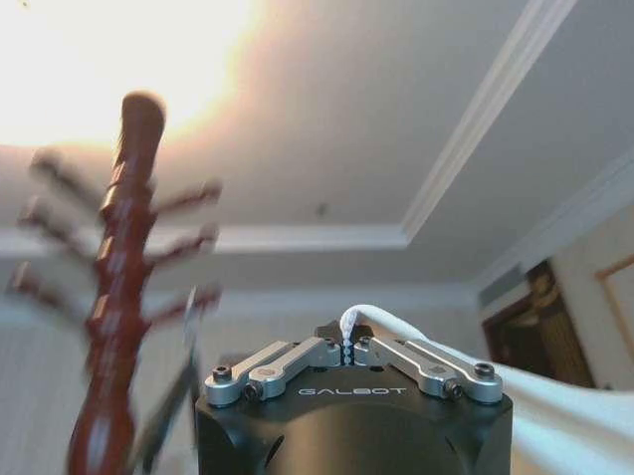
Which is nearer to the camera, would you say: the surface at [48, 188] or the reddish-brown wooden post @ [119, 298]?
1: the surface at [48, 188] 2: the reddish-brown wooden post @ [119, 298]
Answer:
2
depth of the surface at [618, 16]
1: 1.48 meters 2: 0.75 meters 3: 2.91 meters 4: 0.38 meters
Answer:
1
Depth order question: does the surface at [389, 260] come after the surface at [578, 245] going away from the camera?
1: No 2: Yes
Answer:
2
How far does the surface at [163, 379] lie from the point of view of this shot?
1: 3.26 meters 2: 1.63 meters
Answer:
1
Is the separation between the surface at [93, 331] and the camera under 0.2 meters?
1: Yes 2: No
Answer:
2
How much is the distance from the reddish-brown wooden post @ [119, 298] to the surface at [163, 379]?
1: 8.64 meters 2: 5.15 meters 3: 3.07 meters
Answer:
3
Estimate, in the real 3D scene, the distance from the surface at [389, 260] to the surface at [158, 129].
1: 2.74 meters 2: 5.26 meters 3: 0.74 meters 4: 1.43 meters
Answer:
1
